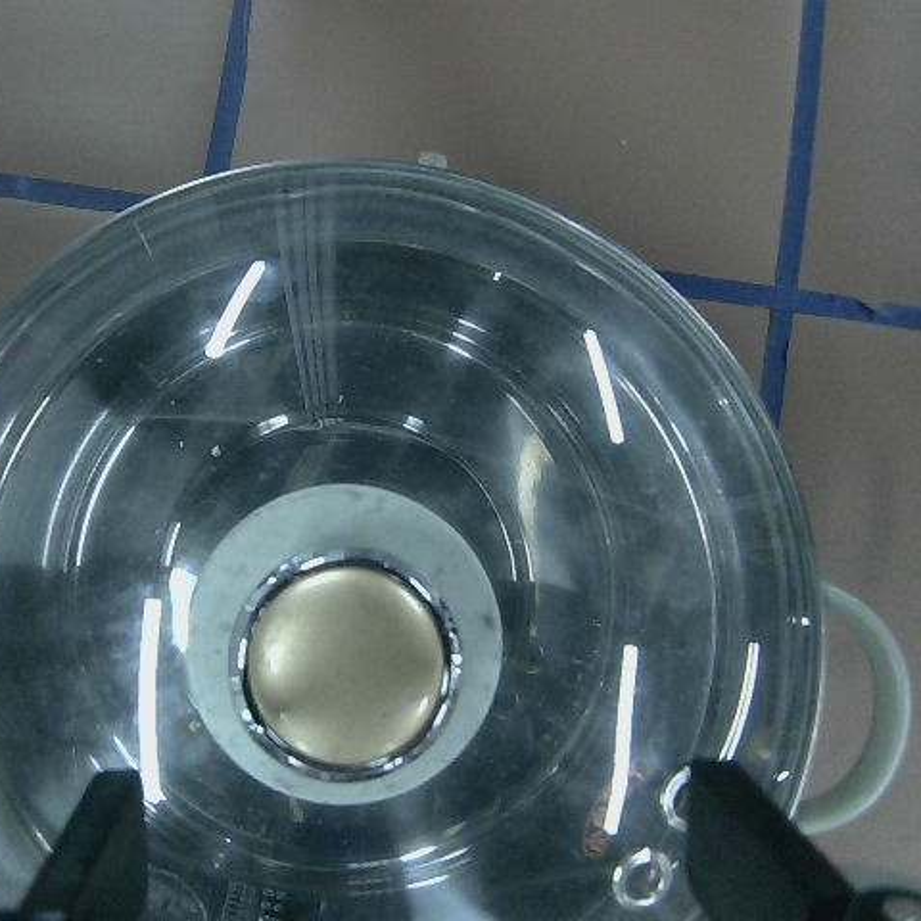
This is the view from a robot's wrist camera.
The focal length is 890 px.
lateral/vertical alignment correction for the lid near <346, 503>
(a) 1.1 cm to the left, 4.5 cm down
(b) 1.1 cm to the left, 4.5 cm up
=> (b) 1.1 cm to the left, 4.5 cm up
Robot, how far forward along the gripper's pointing direction is the lid near <346, 503> from your fingertips?
(a) 3.2 cm
(b) 1.7 cm
(c) 6.0 cm
(d) 11.4 cm
=> (a) 3.2 cm
